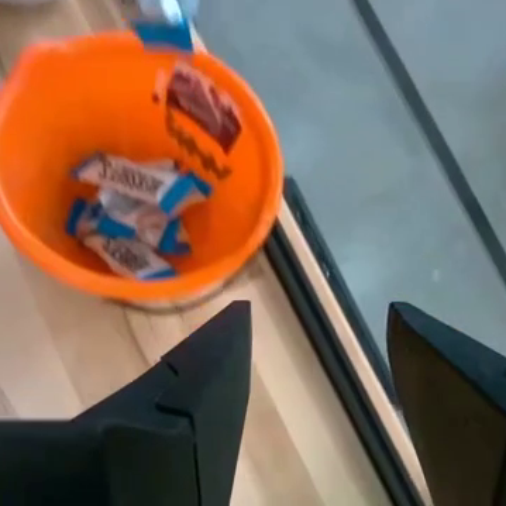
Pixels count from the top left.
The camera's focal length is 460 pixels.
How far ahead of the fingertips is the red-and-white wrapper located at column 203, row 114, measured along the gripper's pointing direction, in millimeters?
The red-and-white wrapper located at column 203, row 114: 252 mm.
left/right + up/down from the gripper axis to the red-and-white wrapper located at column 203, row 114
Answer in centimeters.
It's 7.2 cm left and 2.9 cm up.
